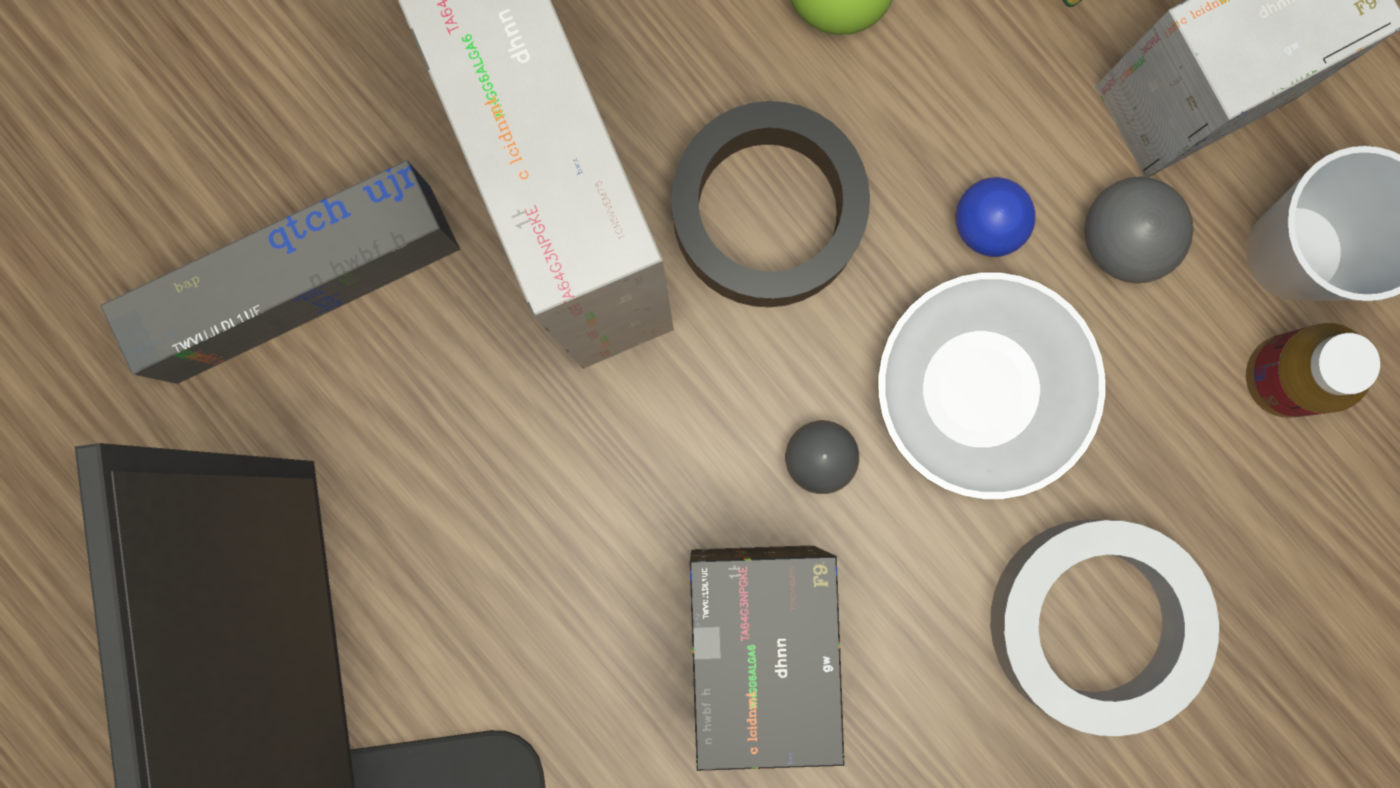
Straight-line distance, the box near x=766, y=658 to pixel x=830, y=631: 31 mm.
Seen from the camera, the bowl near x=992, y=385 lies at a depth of 1008 mm.
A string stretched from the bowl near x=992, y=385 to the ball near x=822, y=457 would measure 109 mm.
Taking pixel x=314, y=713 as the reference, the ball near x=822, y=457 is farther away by 141 mm.
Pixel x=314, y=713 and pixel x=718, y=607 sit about 187 mm from each other.
